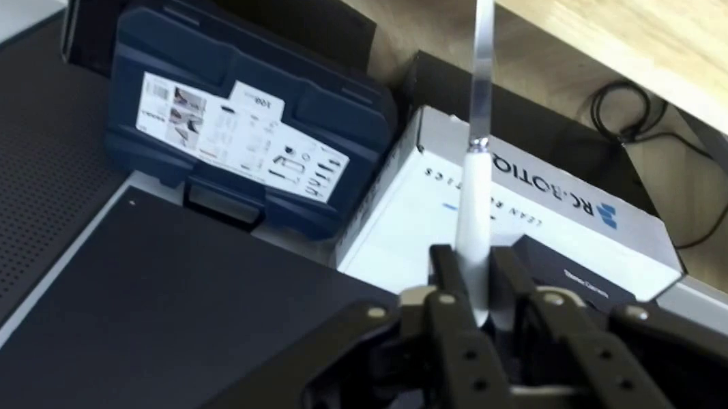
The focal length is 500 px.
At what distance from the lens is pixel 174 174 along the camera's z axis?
30.33 inches

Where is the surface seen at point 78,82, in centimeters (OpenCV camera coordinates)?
(-49.7, -21.3, 90.3)

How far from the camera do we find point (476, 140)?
158 millimetres

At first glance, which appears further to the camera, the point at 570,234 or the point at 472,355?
the point at 570,234

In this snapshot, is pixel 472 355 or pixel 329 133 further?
pixel 329 133

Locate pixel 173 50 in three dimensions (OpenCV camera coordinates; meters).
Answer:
(-0.236, -0.191, 0.641)

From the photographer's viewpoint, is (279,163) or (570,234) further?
(279,163)

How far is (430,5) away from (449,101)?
241 millimetres

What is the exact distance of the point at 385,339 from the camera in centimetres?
11.4

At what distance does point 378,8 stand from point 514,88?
1.161 ft

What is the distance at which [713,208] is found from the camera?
49.12 inches

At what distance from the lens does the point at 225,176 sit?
0.762 m

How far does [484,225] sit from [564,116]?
108.1 cm

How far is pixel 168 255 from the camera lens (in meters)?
0.666

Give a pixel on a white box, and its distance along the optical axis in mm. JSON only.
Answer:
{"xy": [525, 198], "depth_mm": 627}

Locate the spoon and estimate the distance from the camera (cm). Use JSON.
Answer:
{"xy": [480, 127], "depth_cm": 15.8}

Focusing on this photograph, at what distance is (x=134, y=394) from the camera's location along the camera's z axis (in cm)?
53.9

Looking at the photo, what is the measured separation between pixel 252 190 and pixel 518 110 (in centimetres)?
59.4

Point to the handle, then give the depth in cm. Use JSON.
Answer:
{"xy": [475, 219], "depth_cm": 15.8}

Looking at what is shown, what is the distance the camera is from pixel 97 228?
65.6 centimetres
